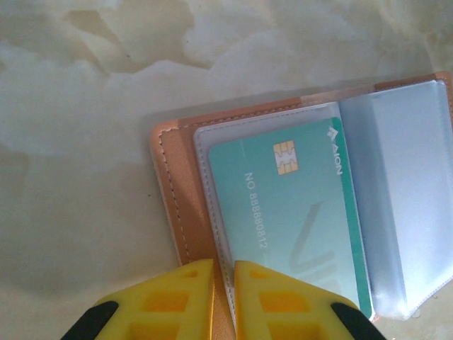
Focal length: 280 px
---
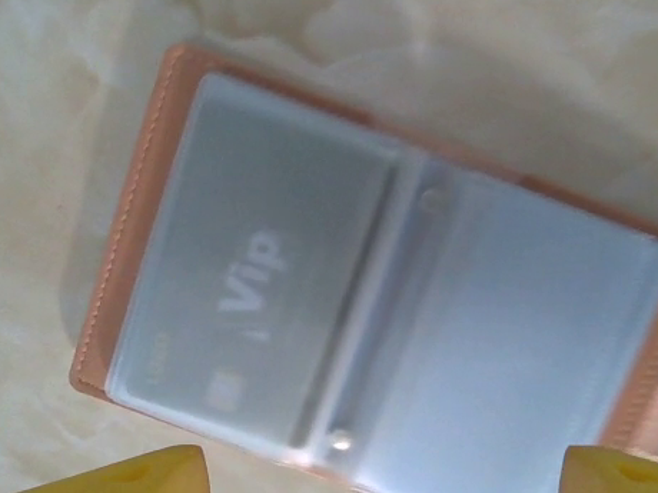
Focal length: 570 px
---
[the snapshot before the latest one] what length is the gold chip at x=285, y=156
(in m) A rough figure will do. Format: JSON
{"value_m": 0.01}
